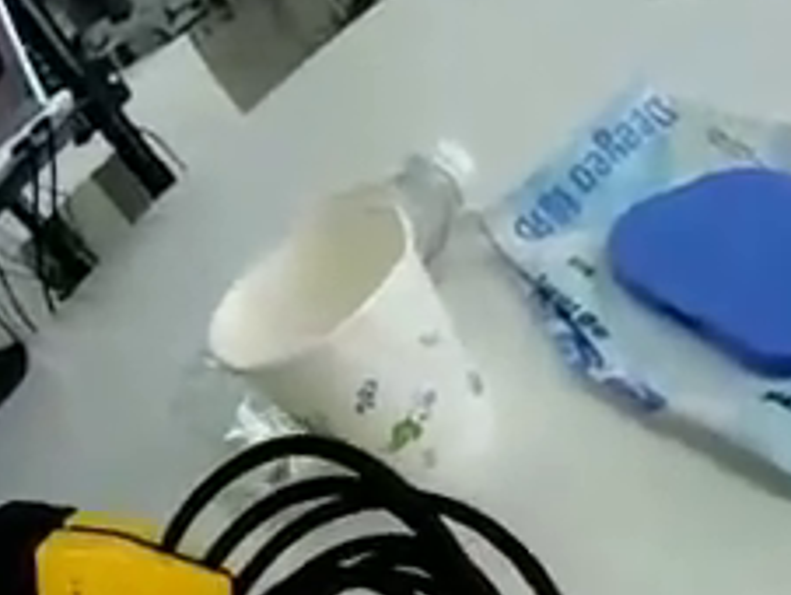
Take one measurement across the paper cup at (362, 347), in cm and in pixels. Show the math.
True size ≈ 5.7 cm
Endpoints: (263, 395), (443, 309)
Apparent size = √((443 − 263)² + (395 − 309)²) = 199 px
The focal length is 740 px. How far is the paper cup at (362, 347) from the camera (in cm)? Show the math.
Depth = focal length × true size / apparent size = 740 × 5.7 / 199 = 21.2 cm
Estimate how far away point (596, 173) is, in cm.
30.3
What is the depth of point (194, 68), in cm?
189.8
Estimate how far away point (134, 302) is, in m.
0.505
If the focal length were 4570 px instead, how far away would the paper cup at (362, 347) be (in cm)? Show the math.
Depth = focal length × true size / apparent size = 4570 × 5.7 / 199 = 130.9 cm
